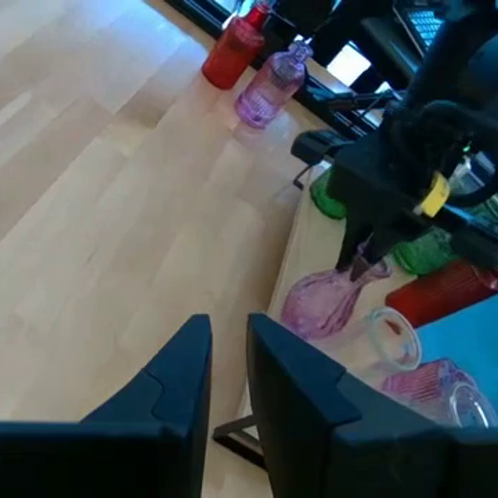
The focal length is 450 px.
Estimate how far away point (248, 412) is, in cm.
41.0
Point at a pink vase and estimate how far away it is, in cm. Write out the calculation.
Location: (323, 296)
Edge pixels: (312, 274), (352, 309)
Apparent span = √((352 − 312)² + (309 − 274)²) = 53 px
Physical span ≈ 4.7 cm
Depth = focal length × physical span ÷ apparent span = 450 × 4.7 ÷ 53 = 39.9 cm
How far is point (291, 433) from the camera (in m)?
0.073
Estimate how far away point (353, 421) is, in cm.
5.9
